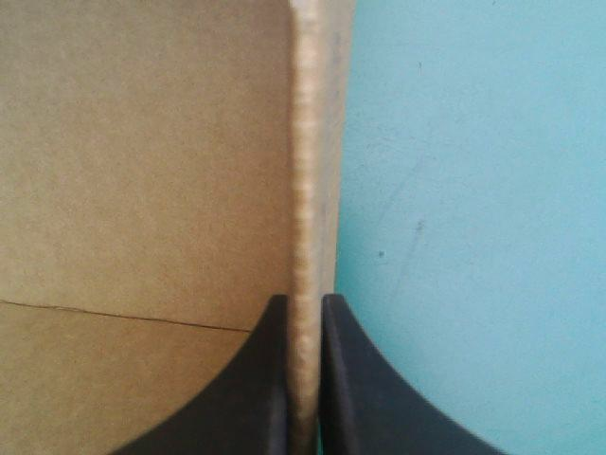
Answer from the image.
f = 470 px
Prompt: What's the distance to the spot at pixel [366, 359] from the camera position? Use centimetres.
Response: 8.8 cm.

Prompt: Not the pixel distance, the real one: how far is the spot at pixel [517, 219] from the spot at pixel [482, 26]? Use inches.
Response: 6.9 in.

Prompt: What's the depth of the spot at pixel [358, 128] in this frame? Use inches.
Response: 15.9 in.

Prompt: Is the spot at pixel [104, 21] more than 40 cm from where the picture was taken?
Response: Nope.

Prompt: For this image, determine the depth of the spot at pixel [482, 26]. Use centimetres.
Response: 41.5 cm.

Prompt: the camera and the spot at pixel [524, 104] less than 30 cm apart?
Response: Nope.

